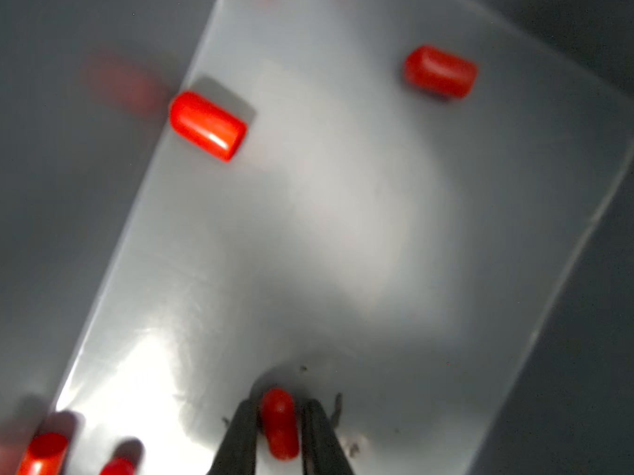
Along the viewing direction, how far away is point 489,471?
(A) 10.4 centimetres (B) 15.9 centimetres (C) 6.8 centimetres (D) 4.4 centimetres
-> (A)
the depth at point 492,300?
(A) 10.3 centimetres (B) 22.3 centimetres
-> (A)
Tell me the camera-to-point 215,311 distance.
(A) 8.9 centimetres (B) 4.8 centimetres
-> (A)
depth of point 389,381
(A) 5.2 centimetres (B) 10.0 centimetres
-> (B)
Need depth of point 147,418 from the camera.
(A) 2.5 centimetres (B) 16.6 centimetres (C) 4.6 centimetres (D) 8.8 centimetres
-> (D)
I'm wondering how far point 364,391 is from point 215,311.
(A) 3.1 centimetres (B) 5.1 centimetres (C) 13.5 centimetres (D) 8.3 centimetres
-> (B)
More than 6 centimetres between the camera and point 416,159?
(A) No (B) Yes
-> (B)
